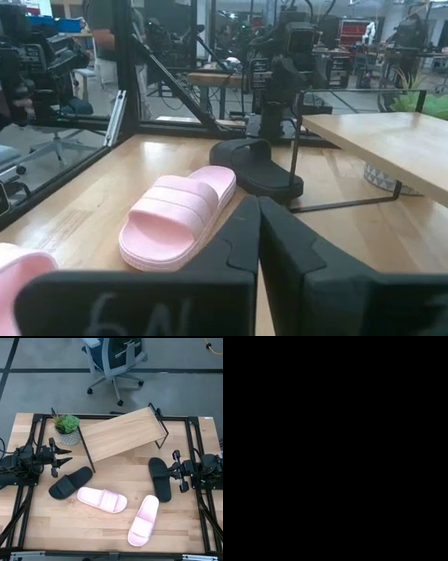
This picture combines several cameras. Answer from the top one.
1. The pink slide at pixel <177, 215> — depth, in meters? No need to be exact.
Roughly 0.35 m from the viewpoint.
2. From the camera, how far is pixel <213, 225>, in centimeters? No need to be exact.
Roughly 40 cm.
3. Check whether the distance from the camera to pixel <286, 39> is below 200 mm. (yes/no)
No
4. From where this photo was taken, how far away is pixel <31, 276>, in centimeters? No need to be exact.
26 cm, roughly.
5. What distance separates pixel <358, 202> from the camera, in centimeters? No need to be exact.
The camera is 48 cm from pixel <358, 202>.
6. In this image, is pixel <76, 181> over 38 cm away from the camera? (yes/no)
Yes
